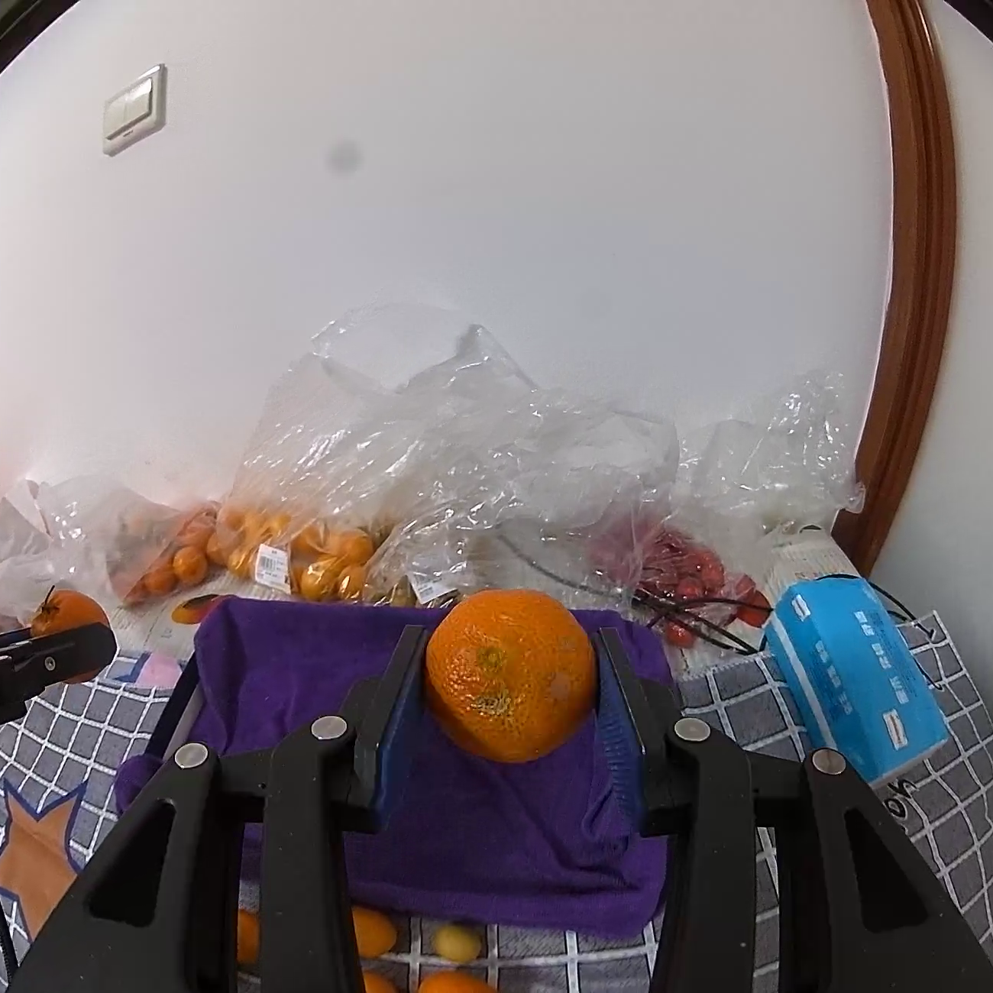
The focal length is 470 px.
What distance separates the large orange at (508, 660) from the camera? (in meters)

0.097 m

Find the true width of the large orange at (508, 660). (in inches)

1.5 in

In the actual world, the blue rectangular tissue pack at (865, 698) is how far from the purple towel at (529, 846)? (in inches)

8.6 in

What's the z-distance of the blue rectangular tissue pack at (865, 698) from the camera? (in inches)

8.3 in

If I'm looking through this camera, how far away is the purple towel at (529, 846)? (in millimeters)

221 mm

